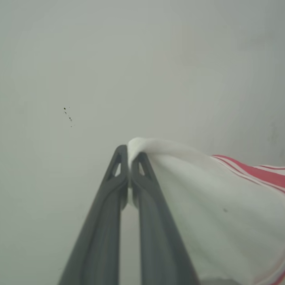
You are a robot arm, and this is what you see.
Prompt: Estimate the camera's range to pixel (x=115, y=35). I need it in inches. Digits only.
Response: 19.0

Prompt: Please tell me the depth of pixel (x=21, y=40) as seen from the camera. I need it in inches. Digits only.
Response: 16.6

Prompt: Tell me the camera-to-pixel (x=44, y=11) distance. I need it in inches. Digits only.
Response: 16.9

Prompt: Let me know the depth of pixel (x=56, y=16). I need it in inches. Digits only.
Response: 17.1

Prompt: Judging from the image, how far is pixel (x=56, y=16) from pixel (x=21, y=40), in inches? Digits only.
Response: 3.9

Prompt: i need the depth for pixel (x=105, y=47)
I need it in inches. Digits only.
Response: 18.7

